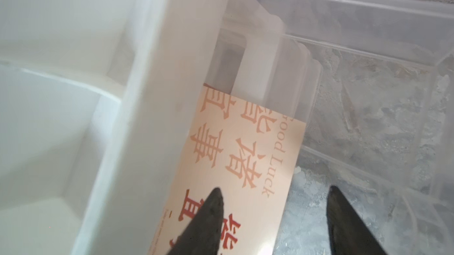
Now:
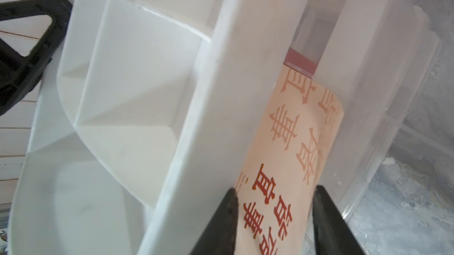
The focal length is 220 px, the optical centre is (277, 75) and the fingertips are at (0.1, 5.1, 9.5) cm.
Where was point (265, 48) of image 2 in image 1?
[177, 102]
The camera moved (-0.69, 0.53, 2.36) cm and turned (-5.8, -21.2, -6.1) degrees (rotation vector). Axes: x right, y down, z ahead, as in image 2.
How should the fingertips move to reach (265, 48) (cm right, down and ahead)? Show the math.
Match in image 1: (177, 102)
Lens distortion: small, but non-square pixels can throw off triangulation
Depth by eye ≈ 7.9 cm
Right of the camera = (x - centre x) × depth / focal length = (265 - 277) × 7.9 / 220 = -0.4 cm
Down from the camera = (y - centre y) × depth / focal length = (48 - 75) × 7.9 / 220 = -1.0 cm
From the fingertips = (right, down, depth) - fingertips = (-0.4, -1.0, 7.9) - (0.1, 5.1, 9.5) = (-0.5, -6.1, -1.6) cm
Would the fingertips close on that exact spot? no
